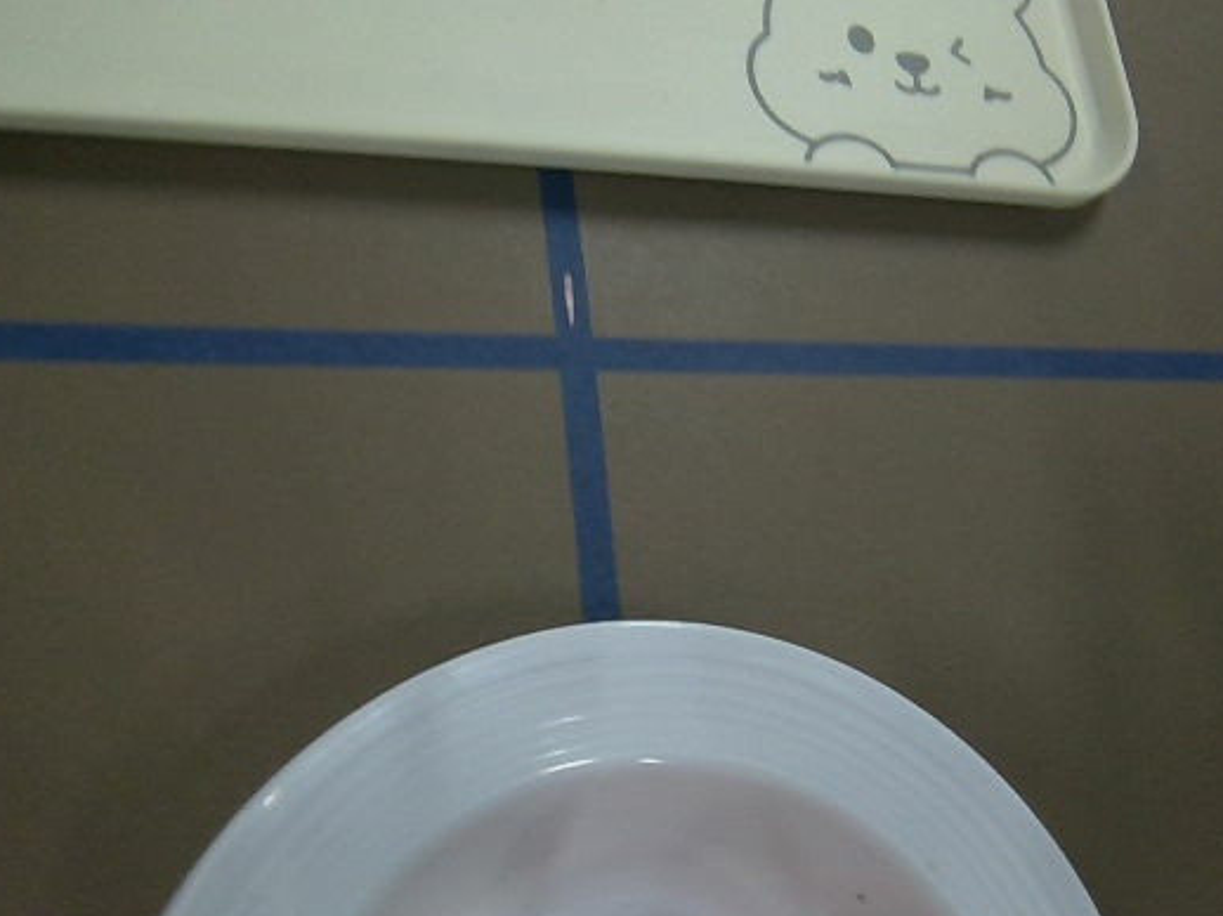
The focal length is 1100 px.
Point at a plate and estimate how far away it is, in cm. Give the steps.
Pixel: (589, 827)
Opposite edges: (204, 858), (1063, 858)
Size in pixels = 1063 - 204 = 859 px
True size ≈ 18.4 cm
Distance from the camera = focal length · true size / size in pixels = 1100 · 18.4 / 859 = 23.6 cm
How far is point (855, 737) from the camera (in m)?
0.25
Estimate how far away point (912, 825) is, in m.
0.25
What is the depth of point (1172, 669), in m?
0.32
